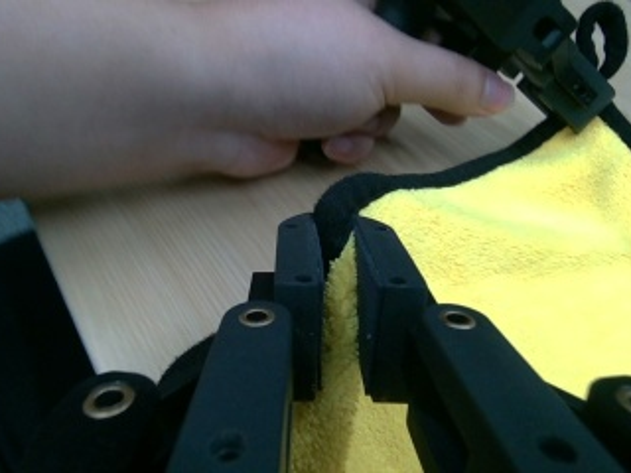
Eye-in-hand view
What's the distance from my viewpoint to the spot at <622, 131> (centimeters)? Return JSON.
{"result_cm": 22.5}
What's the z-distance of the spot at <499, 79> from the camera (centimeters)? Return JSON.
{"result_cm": 19.7}
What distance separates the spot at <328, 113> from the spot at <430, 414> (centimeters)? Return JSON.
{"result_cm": 13.8}
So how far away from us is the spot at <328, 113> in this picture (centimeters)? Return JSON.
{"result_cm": 18.1}
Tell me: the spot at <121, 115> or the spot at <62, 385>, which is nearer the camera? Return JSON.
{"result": "spot at <121, 115>"}
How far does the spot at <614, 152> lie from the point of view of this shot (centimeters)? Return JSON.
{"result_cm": 21.8}
